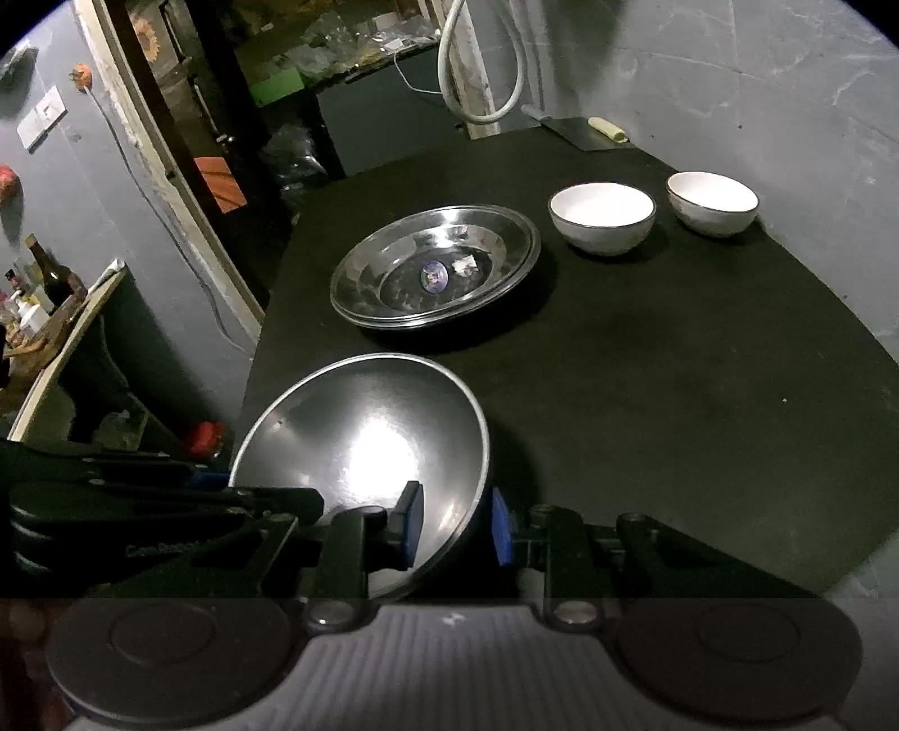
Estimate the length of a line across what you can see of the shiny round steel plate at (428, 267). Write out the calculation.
Actual size ~ 16.5 cm
Opposite edges: (330, 297), (538, 233)
Size in pixels = sqrt((538 - 330)**2 + (297 - 233)**2) = 218 px
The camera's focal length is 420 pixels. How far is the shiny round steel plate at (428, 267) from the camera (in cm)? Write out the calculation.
Depth = focal length * actual size / size in pixels = 420 * 16.5 / 218 = 31.8 cm
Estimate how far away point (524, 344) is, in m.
0.27
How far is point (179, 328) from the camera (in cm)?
97.5
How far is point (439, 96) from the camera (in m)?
1.02
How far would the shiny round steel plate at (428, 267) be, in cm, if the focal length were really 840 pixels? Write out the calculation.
Depth = focal length * actual size / size in pixels = 840 * 16.5 / 218 = 63.6 cm
